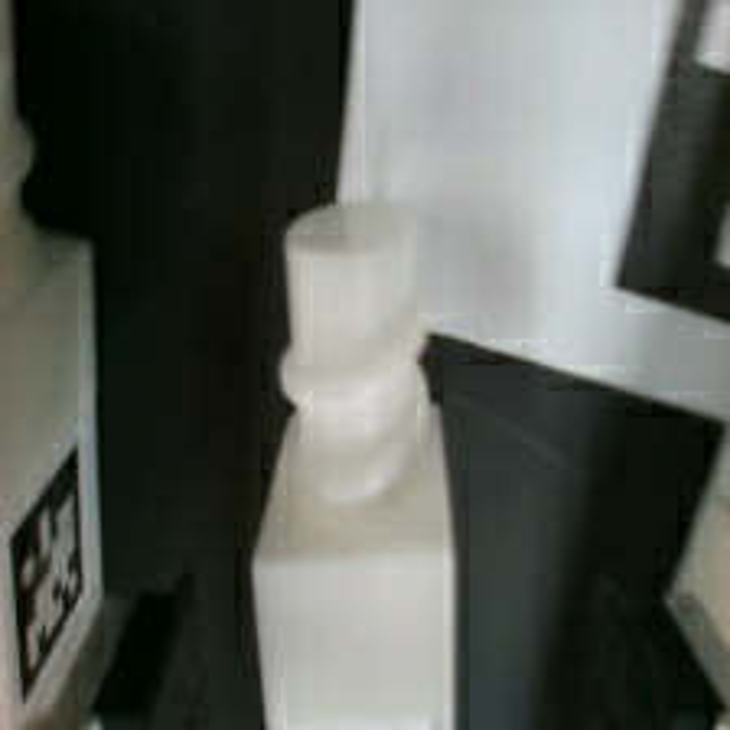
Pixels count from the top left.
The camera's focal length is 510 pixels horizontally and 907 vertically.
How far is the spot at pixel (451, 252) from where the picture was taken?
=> ~9.7 centimetres
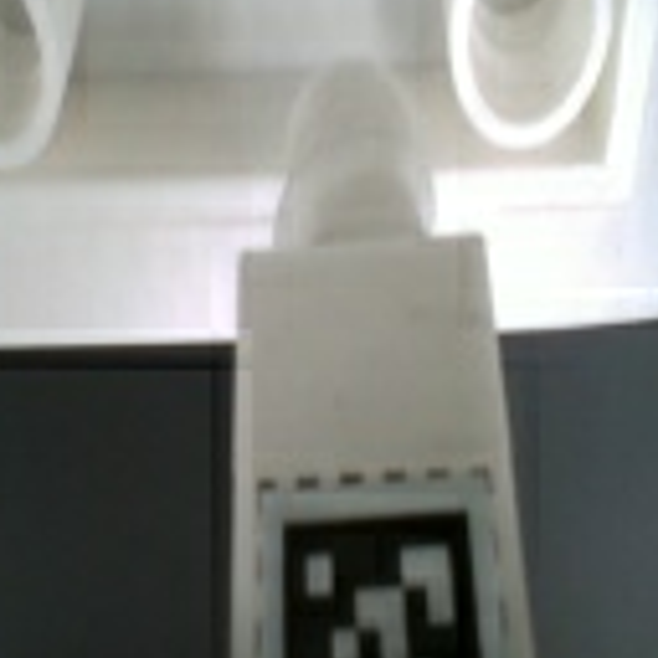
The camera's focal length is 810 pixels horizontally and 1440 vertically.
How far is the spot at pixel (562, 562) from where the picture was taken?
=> ~27.1 centimetres
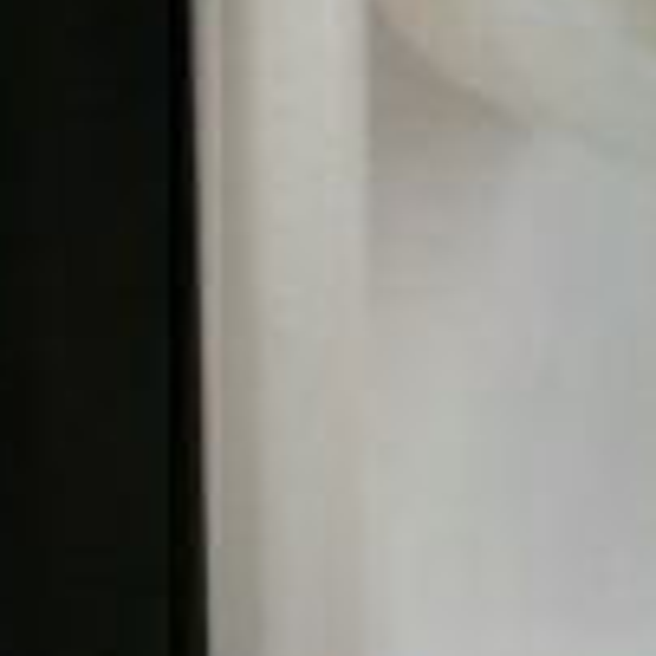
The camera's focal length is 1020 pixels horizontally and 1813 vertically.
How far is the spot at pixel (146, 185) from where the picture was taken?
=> ~11.6 centimetres
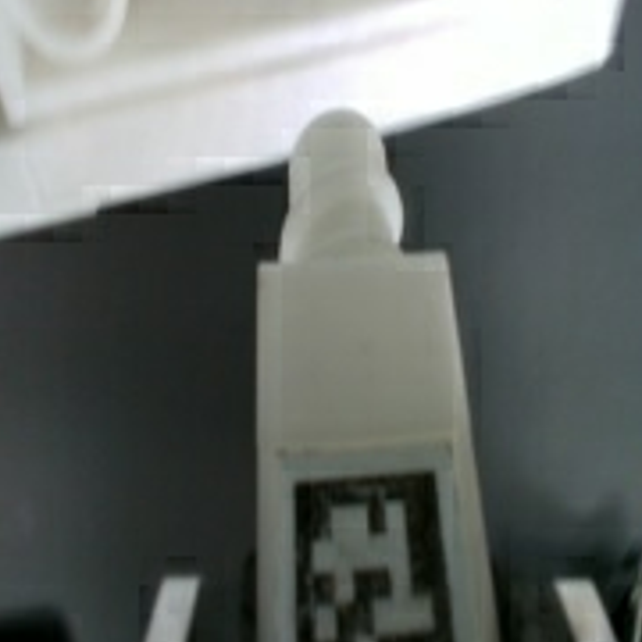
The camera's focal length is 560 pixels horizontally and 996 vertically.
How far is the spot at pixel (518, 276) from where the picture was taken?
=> ~27.6 centimetres
